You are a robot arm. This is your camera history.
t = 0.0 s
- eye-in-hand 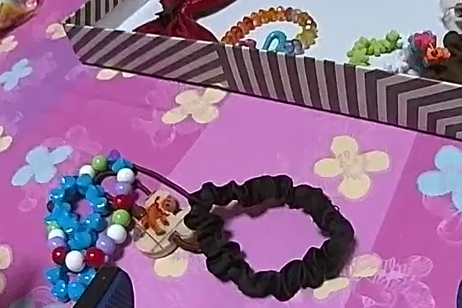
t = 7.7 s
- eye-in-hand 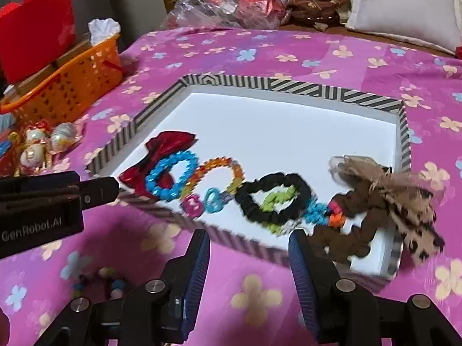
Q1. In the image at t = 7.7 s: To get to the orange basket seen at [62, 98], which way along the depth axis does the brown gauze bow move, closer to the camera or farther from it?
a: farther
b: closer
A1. a

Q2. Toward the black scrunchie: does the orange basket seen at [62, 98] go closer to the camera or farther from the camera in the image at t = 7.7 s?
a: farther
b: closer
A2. b

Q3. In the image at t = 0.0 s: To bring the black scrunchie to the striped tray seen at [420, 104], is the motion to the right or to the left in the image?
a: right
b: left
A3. a

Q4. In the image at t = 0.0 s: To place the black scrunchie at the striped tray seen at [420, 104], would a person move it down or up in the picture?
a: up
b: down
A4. a

